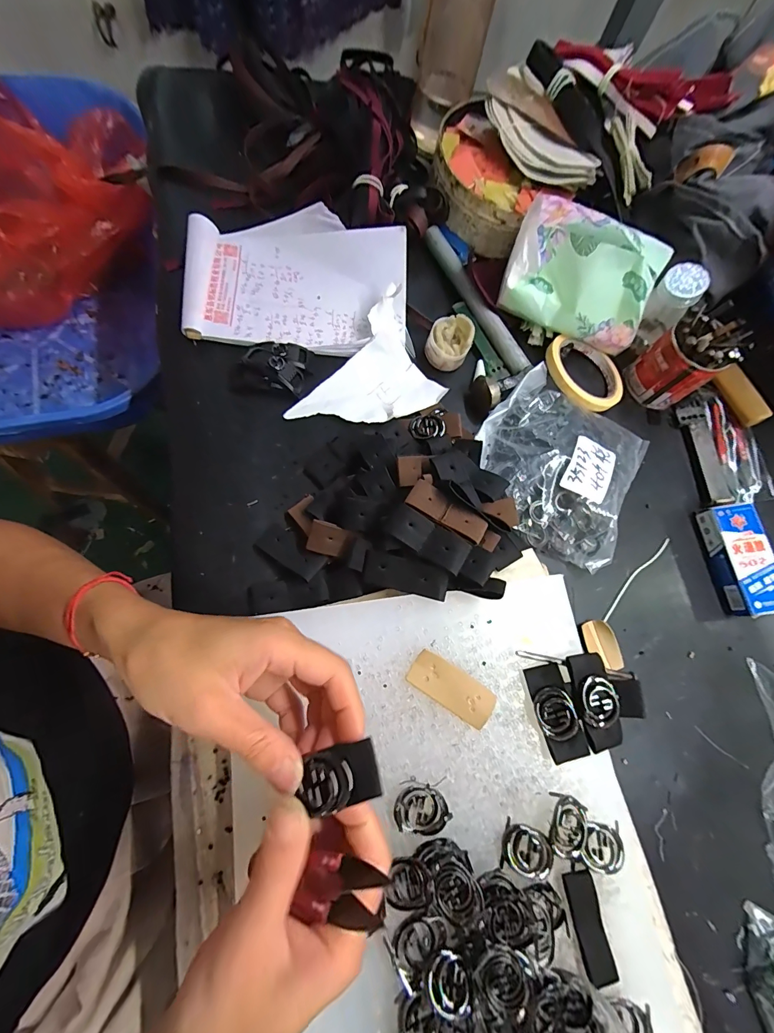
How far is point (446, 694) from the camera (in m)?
0.269
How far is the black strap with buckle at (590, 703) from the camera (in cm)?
27.1
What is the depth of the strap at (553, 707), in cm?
27.0
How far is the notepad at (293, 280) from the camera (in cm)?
38.4
